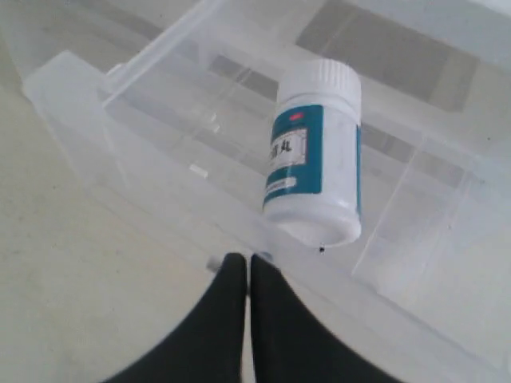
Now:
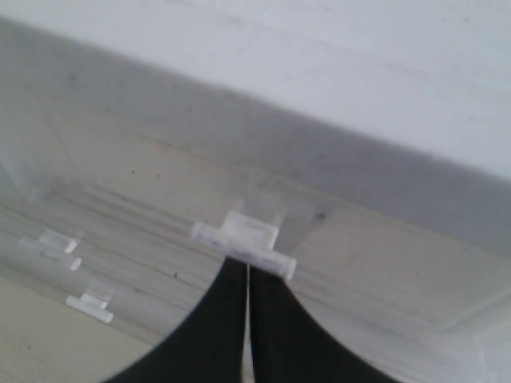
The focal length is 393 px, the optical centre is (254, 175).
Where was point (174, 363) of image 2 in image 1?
on the gripper
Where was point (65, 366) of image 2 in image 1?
[163, 225]
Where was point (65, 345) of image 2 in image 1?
[163, 211]
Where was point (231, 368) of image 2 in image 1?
on the gripper
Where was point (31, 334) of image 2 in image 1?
[136, 199]
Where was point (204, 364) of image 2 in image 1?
on the gripper
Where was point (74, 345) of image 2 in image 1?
[170, 212]
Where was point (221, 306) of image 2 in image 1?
on the gripper
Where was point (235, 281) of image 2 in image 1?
on the gripper
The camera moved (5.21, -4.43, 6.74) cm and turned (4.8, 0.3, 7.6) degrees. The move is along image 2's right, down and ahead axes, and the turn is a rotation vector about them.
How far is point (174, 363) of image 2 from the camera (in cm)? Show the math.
Same point in image 1: it moves with the camera, so can't triangulate
Depth ≈ 6.3 cm
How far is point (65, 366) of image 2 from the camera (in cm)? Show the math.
Same point in image 1: (163, 225)
Lens distortion: small
Without the rotation = (163, 225) rotated by (-4.8, -0.3, -7.6) degrees = (169, 271)
Parallax in x = 169 - 65 = 104 px
Pixels from centre = 169 - 254 = -85 px
Depth = (focal length · move right - pixels from centre · move ahead) / parallax = (393 · 5.21 - (-85) · 6.74) / 104 = (2047.53 - (-572.9)) / 104 = 2620.43 / 104 = 25.2 cm
